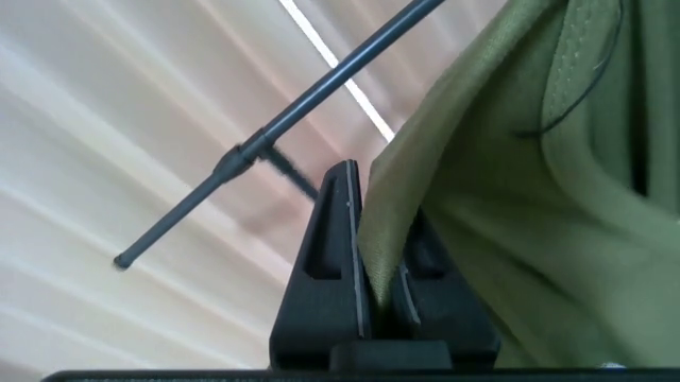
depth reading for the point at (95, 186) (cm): 72.4
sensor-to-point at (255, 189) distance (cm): 78.7
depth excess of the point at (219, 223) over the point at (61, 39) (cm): 25.0
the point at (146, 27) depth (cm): 57.3
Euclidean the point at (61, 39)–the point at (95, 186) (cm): 29.1
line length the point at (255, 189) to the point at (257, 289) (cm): 33.3
